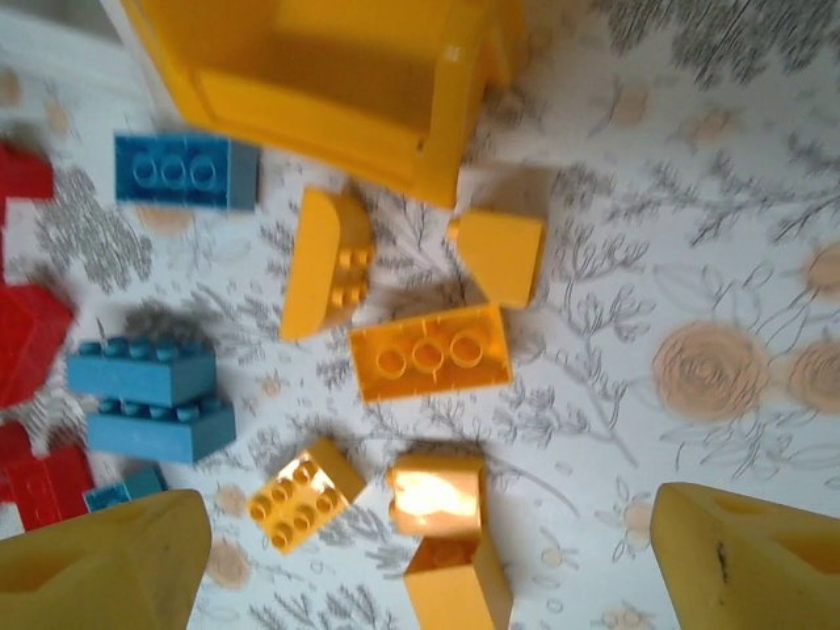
From the camera's view, is it false that the red studded plastic lego brick located at (24,171) is to the right of the gripper?
yes

To pan the camera from the small orange lego located at (319,484) toward the red studded plastic lego brick located at (24,171), which way should it turn, left or right?
left

